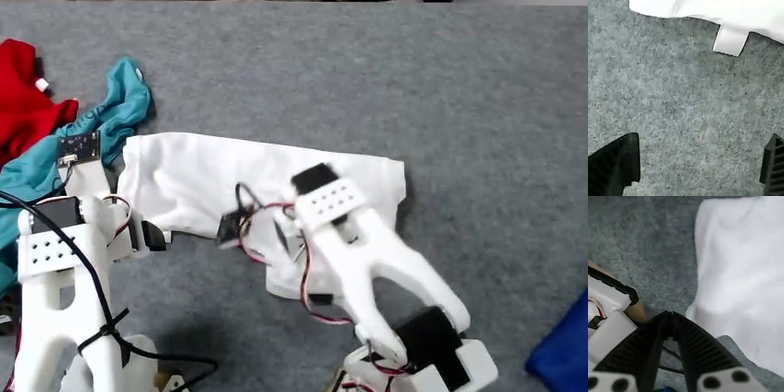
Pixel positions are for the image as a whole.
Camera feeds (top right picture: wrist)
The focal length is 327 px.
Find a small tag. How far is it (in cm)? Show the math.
Pixel: (730, 40)
Edges: (716, 37), (743, 44)
Size in pixels = √((743 − 716)² + (44 − 37)²) = 28 px
Real size ≈ 1.5 cm
Distance = focal length × real size ÷ size in pixels = 327 × 1.5 ÷ 28 = 17.5 cm
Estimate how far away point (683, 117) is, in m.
0.18
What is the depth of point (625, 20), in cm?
17.0
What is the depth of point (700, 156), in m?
0.19
